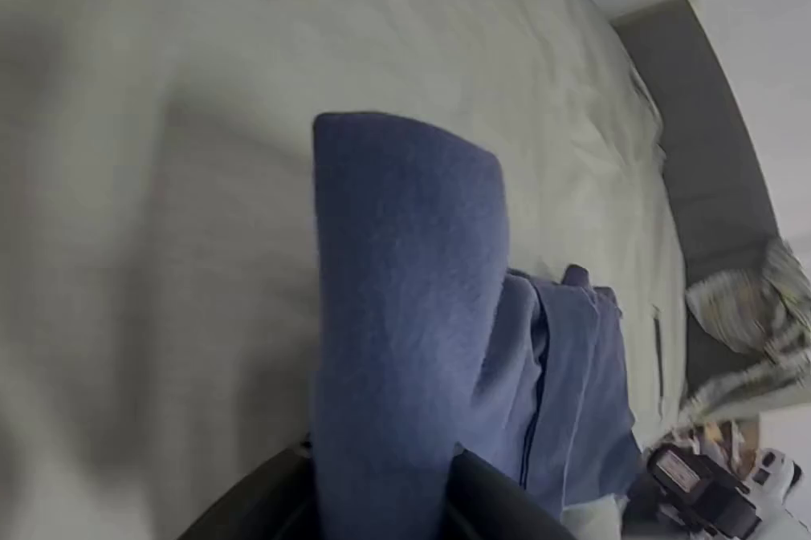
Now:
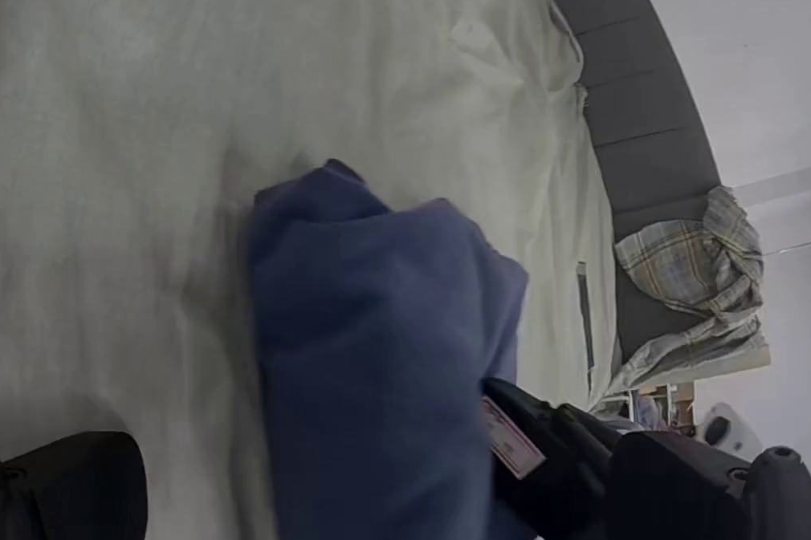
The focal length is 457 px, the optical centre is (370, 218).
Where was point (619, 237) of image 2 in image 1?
[689, 284]
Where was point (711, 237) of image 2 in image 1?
[768, 286]
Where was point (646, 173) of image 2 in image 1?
[714, 228]
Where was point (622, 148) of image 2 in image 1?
[694, 205]
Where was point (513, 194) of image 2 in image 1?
[609, 255]
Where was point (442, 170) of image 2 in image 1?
[571, 243]
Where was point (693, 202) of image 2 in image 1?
[753, 253]
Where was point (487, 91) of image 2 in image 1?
[593, 177]
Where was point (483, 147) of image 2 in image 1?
[591, 222]
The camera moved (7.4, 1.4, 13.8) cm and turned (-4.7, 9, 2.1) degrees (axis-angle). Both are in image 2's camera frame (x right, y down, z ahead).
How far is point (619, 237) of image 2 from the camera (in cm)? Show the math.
Same point in image 1: (689, 284)
Lens distortion: too large to triangulate
Depth by eye ~ 85.4 cm
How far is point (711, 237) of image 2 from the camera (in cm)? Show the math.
Same point in image 1: (768, 286)
Lens distortion: too large to triangulate
Depth by eye ~ 73.0 cm
